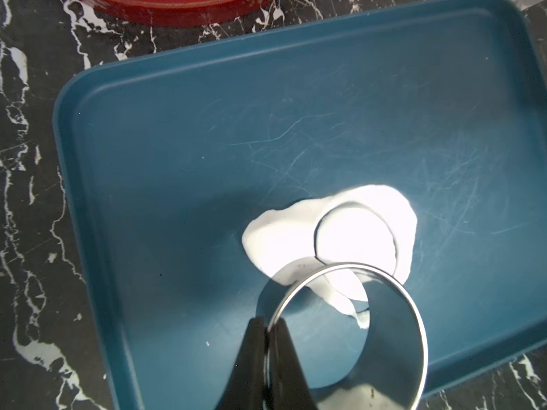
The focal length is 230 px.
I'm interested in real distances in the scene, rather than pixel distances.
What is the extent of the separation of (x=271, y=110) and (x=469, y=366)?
23.3 cm

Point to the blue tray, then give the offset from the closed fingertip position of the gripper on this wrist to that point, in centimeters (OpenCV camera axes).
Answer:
[338, 106], offset (5.3, -12.1, 8.3)

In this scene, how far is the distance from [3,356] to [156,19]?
0.779ft

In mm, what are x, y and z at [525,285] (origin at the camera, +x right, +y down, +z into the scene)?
(205, 61, 192)

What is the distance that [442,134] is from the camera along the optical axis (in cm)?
18.9

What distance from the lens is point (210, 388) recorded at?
158 millimetres

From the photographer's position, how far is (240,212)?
0.542ft

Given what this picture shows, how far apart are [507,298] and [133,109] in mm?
318

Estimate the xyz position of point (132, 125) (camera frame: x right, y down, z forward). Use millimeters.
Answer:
(-100, -53, 160)

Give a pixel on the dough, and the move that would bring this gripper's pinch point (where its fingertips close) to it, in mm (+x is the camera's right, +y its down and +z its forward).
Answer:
(278, 241), offset (5, -25, 68)

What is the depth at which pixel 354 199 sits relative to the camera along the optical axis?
17.4cm

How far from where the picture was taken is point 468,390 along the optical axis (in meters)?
0.19

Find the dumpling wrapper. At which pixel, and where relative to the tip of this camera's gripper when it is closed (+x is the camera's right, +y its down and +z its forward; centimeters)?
(356, 238), offset (6.3, -2.6, 7.4)

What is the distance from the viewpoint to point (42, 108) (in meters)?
0.16

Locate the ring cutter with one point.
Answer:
(396, 341)

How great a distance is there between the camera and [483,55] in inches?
7.87

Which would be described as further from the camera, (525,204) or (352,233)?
(525,204)

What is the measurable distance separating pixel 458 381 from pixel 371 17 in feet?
0.87

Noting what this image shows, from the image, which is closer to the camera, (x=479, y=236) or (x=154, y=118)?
(x=154, y=118)

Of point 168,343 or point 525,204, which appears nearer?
point 168,343

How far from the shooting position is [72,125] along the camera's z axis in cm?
15.4
